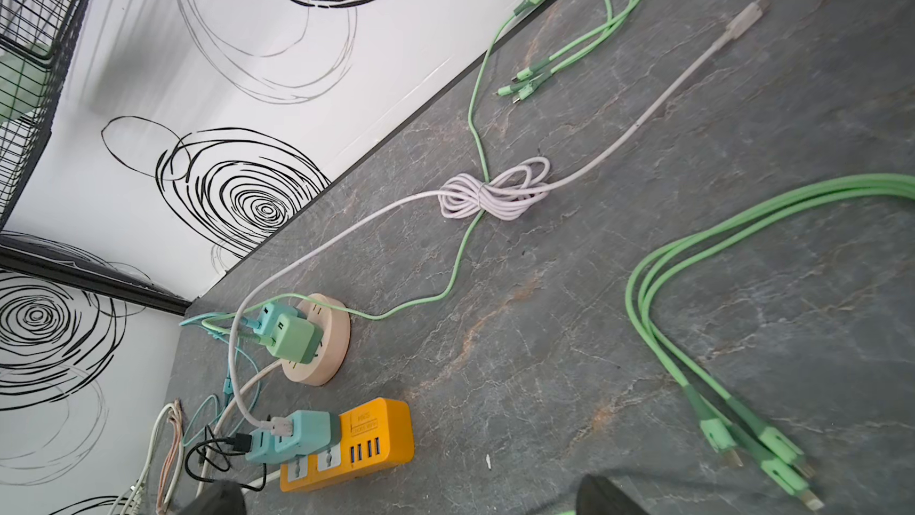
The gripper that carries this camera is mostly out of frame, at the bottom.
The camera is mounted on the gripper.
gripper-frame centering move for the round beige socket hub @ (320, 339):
left 9.4 centimeters / down 13.7 centimeters
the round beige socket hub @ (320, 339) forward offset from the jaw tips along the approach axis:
27.3 centimeters
